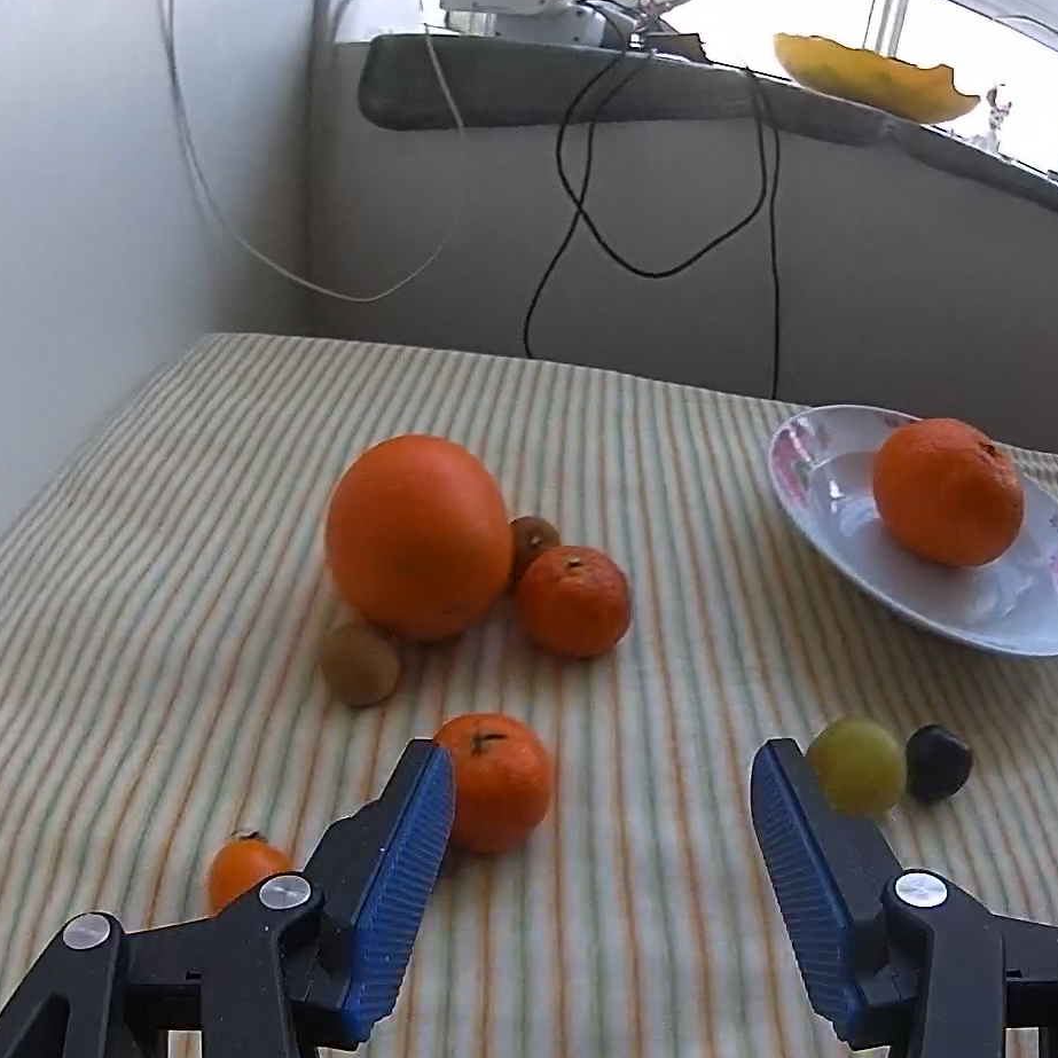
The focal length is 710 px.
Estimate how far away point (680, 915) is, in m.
0.173
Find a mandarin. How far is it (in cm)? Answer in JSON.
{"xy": [574, 601], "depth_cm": 22.8}
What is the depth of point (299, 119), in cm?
44.3
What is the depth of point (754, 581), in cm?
28.6
